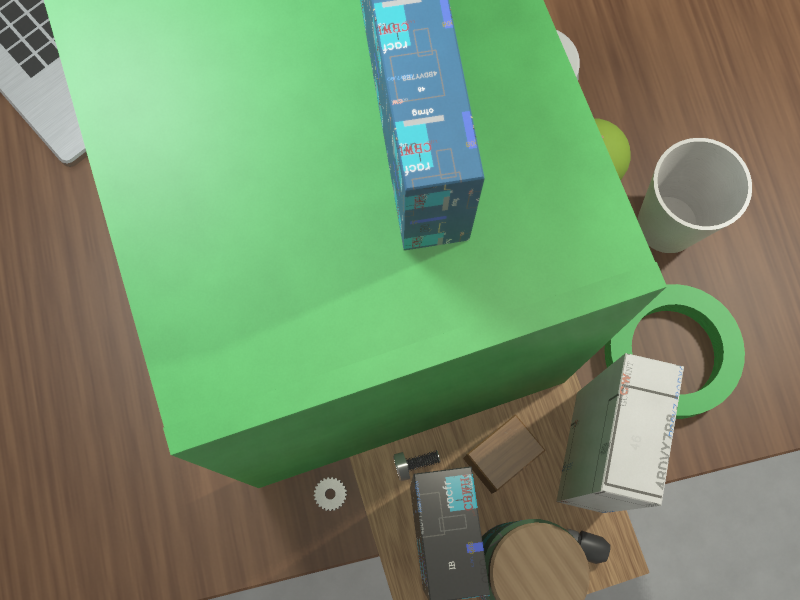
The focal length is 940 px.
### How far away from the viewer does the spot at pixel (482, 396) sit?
approximately 27.0 inches

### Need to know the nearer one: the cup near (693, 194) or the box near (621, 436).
the box

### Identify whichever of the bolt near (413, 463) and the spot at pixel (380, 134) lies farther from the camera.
the bolt near (413, 463)

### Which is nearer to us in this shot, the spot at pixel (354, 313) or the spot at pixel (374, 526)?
the spot at pixel (354, 313)

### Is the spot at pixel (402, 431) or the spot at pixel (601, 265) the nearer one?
the spot at pixel (601, 265)

